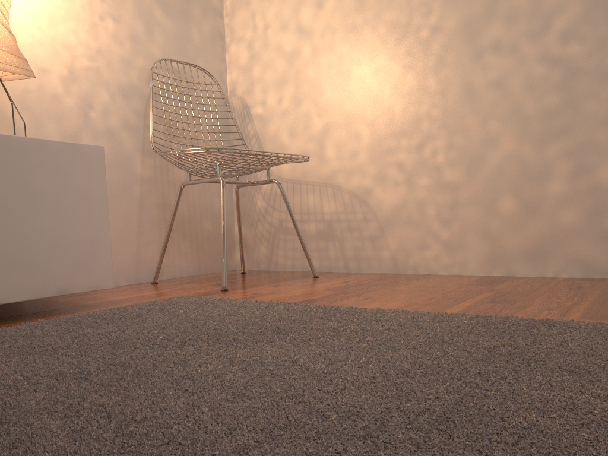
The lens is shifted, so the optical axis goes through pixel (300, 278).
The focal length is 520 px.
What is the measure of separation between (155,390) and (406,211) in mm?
1608

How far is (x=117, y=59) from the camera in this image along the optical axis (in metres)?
1.98

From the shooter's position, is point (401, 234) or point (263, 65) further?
point (263, 65)

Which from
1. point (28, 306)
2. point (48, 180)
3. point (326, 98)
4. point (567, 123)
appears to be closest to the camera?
point (48, 180)

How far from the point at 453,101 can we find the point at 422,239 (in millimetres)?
513

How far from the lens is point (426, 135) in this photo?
6.47ft

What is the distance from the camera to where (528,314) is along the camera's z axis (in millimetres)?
1123

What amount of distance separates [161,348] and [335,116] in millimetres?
1613

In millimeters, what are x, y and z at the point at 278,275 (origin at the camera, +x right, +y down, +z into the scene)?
(-89, -13, 2187)

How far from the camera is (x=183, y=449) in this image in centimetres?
44

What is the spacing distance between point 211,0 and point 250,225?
1.03 metres

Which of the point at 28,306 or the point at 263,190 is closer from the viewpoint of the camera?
the point at 28,306

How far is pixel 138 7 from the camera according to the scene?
6.73ft

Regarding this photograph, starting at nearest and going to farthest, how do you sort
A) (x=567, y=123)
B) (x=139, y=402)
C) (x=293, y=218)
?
1. (x=139, y=402)
2. (x=567, y=123)
3. (x=293, y=218)

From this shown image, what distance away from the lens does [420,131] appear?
198cm

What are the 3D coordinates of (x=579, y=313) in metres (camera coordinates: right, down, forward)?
(0.59, 0.07, 1.11)

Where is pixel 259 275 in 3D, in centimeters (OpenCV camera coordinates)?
(-17, -1, 222)

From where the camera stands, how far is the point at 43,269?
1.29 metres

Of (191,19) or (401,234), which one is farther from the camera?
(191,19)

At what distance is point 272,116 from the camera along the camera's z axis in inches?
92.8

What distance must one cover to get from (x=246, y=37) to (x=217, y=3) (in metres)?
0.21

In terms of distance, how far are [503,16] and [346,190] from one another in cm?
83

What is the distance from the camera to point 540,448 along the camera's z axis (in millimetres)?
432
